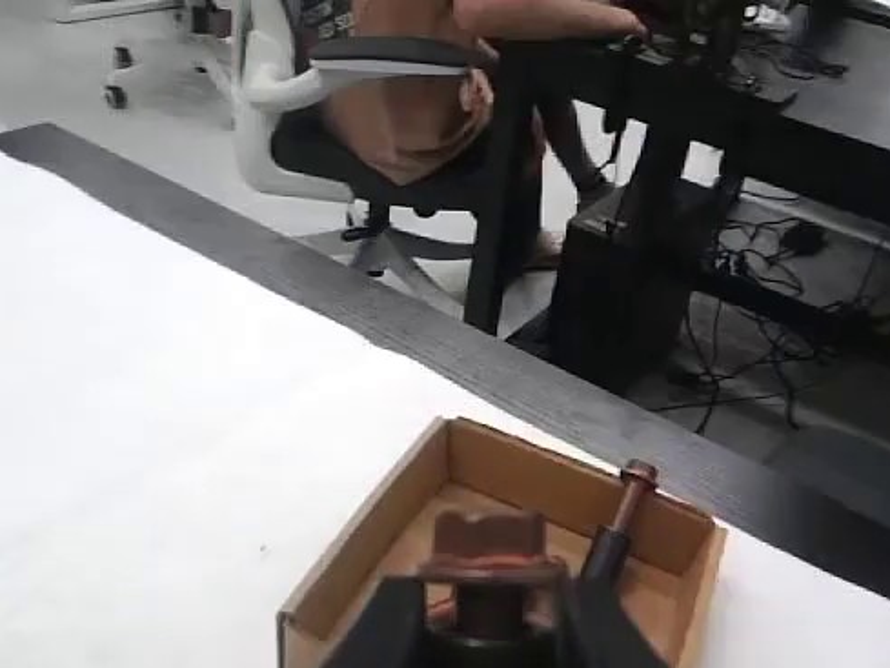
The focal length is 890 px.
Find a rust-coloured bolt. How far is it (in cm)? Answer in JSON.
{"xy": [641, 477], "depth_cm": 44.2}
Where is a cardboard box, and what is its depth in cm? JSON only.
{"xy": [463, 465], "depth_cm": 48.3}
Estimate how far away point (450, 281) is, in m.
2.103
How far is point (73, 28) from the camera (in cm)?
319.5
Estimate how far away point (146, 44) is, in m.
3.181
